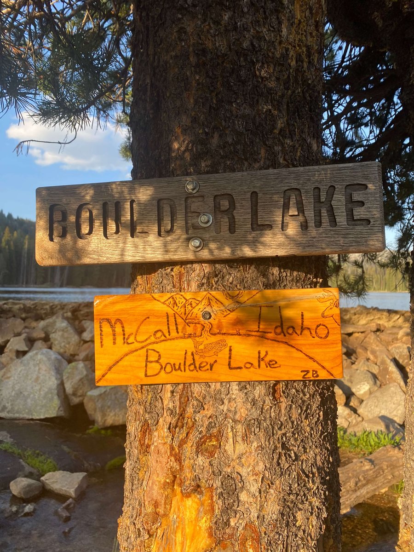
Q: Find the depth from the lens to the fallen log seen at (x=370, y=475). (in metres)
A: I'd estimate 4.146 m.
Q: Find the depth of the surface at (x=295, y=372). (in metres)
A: I'd estimate 1.999 m.
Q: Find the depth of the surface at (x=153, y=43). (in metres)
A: I'd estimate 2.135 m.
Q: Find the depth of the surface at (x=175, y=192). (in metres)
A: I'd estimate 2.008 m.
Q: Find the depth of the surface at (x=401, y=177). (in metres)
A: I'd estimate 4.334 m.
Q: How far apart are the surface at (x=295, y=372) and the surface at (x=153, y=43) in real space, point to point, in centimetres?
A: Around 134.5 cm.
